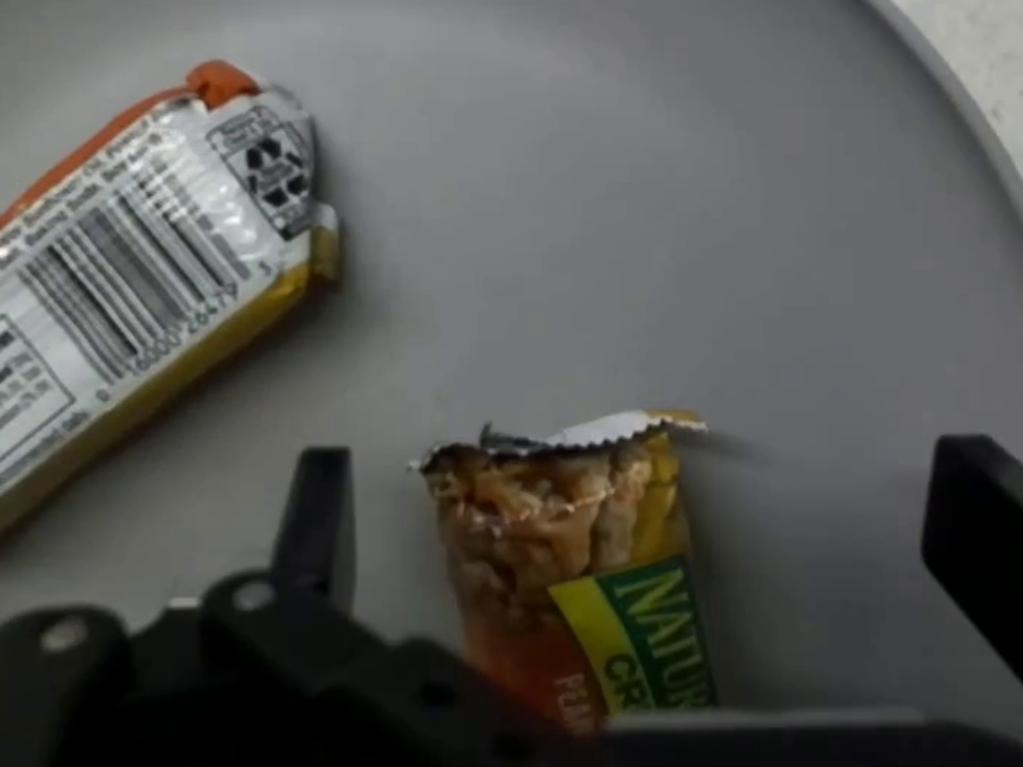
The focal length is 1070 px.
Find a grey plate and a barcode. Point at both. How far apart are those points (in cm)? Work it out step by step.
Grey plate: pixel (673, 188), depth ≈ 19.5 cm
Barcode: pixel (141, 271), depth ≈ 17.8 cm
Difference in the image plane ≈ 9.4 cm
Depth difference = 19.5 − 17.8 = 1.7 cm
Total distance = √(difference in the image plane² + depth difference²) = √(9.4² + 1.7²) = 9.6 cm
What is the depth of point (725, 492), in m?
0.204
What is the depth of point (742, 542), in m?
0.205
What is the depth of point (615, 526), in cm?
17.7
